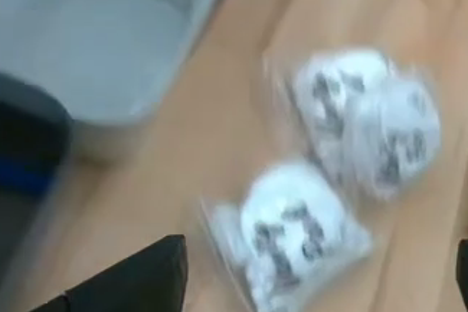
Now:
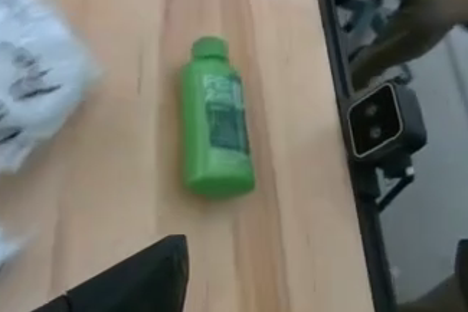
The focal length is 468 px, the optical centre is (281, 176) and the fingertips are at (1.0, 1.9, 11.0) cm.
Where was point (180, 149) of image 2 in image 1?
out of view
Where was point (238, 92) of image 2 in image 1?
out of view
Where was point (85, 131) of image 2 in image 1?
[422, 184]
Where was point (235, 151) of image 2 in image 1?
out of view
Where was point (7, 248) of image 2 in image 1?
[369, 245]
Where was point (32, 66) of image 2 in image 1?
[421, 143]
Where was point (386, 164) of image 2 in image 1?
out of view
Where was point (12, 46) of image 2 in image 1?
[415, 131]
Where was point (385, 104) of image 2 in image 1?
out of view
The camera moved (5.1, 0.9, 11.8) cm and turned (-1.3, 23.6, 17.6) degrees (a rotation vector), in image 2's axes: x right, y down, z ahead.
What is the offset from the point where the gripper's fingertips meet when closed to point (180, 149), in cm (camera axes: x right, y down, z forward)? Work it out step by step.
Match in image 1: out of view, so can't triangulate
Depth by eye ≈ 26.3 cm
Right of the camera = (x - centre x) · depth / focal length = (180 - 281) · 26.3 / 468 = -5.7 cm
Down from the camera = (y - centre y) · depth / focal length = (149 - 176) · 26.3 / 468 = -1.5 cm
From the fingertips = (right, down, depth) - fingertips = (-5.7, -1.5, 26.3) - (1.0, 1.9, 11.0) = (-6.7, -3.4, 15.3) cm
Would the fingertips close on that exact spot? no
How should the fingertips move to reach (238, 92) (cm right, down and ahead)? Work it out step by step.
Match in image 1: out of view, so can't triangulate
Depth by eye ≈ 27.0 cm
Right of the camera = (x - centre x) · depth / focal length = (238 - 281) · 27.0 / 468 = -2.5 cm
Down from the camera = (y - centre y) · depth / focal length = (92 - 176) · 27.0 / 468 = -4.8 cm
From the fingertips = (right, down, depth) - fingertips = (-2.5, -4.8, 27.0) - (1.0, 1.9, 11.0) = (-3.5, -6.7, 16.0) cm
Would the fingertips close on that exact spot? no
